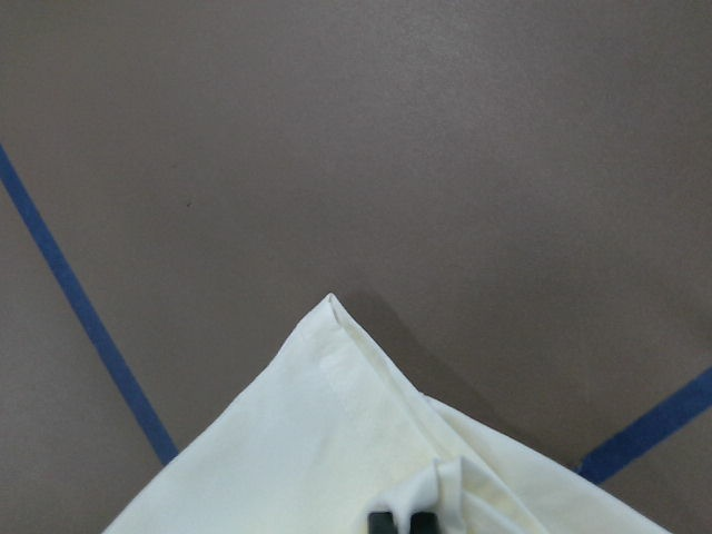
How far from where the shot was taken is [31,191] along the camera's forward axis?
0.889ft

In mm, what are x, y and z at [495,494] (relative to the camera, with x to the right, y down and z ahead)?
(43, 72, 162)

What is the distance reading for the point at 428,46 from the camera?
217 millimetres

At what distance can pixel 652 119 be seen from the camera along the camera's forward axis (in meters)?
0.189

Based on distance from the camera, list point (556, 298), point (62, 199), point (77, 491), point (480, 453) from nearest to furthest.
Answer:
point (480, 453), point (556, 298), point (77, 491), point (62, 199)

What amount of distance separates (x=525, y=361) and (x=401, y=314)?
50mm

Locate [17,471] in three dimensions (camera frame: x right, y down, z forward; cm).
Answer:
(-16.8, 10.2, 25.2)

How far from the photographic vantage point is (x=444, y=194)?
0.682 feet

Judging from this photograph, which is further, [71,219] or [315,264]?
[71,219]

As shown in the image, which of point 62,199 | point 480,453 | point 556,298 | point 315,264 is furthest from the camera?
point 62,199

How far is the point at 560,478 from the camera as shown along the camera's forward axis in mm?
165

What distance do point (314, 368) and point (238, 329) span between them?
4.4cm

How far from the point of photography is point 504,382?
19.3 cm

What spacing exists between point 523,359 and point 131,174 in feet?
0.658

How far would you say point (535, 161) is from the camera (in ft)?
0.653

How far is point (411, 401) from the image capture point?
0.182m

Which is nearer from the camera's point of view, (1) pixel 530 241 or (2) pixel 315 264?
(1) pixel 530 241

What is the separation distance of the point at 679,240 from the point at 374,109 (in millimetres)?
128

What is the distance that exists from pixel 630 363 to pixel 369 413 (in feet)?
0.308

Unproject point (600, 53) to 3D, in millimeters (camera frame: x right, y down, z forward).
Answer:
(93, -81, 197)

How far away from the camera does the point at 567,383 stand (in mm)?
186

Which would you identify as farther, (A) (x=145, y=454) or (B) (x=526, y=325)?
(A) (x=145, y=454)

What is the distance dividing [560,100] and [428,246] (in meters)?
0.075
